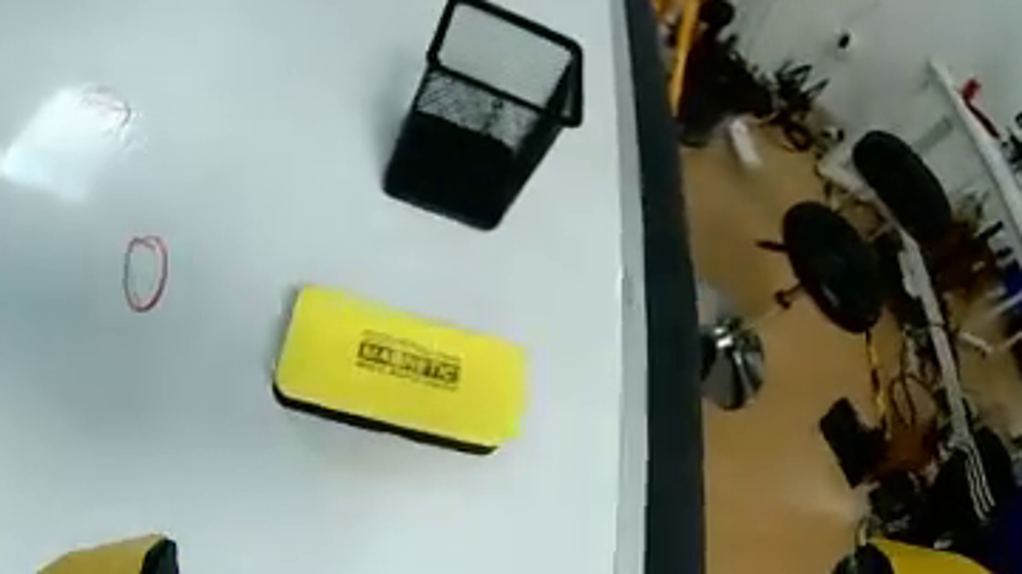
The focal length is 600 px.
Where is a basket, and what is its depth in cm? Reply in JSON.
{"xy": [486, 112], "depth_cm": 27.2}
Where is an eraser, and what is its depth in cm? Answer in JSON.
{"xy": [401, 370], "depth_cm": 25.2}
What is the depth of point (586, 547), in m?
0.276
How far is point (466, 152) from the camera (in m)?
0.300
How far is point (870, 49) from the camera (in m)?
2.415
